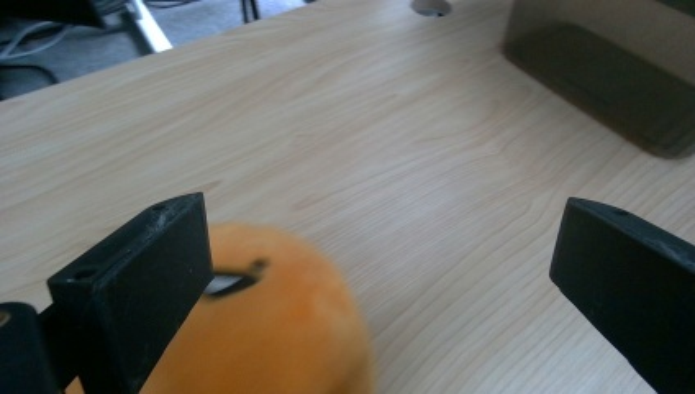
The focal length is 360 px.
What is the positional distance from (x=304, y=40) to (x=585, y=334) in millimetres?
360

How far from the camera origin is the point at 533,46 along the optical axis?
0.365 meters

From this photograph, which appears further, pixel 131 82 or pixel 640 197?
pixel 131 82

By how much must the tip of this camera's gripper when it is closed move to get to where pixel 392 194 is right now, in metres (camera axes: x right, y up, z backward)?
(0.024, 0.010, -0.155)

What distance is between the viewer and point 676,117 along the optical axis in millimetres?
290

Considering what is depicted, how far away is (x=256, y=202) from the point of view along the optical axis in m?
0.263

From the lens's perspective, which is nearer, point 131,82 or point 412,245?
point 412,245

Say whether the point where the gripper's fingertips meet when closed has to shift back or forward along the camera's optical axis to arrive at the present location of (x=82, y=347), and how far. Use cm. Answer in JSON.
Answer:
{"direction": "back", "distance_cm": 5.7}

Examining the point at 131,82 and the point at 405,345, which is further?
the point at 131,82

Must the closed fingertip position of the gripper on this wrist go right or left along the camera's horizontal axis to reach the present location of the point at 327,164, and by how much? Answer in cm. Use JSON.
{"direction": "left", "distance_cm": 2.6}

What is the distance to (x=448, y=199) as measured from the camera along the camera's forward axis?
0.266m

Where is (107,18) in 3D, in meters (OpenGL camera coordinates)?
(-1.074, 0.797, -1.577)

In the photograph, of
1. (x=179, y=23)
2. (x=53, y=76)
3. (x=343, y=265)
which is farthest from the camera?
(x=179, y=23)

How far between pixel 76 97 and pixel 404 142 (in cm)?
30.6

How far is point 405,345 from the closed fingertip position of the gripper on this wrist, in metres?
0.125

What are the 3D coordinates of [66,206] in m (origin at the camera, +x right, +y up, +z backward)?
(-0.208, -0.006, -0.261)

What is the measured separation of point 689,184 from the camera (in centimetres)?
27.6

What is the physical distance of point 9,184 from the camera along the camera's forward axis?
272 mm

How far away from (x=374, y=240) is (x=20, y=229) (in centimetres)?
25.0

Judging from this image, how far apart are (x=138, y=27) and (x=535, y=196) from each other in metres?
1.785

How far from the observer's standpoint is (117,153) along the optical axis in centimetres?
29.1

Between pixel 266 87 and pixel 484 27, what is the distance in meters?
0.258

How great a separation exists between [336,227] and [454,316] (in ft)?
0.315

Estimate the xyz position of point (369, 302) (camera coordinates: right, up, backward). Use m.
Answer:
(0.014, -0.065, -0.221)

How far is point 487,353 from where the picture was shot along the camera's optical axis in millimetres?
204

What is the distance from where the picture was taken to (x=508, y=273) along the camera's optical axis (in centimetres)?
23.3

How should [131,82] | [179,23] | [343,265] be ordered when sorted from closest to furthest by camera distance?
[343,265]
[131,82]
[179,23]
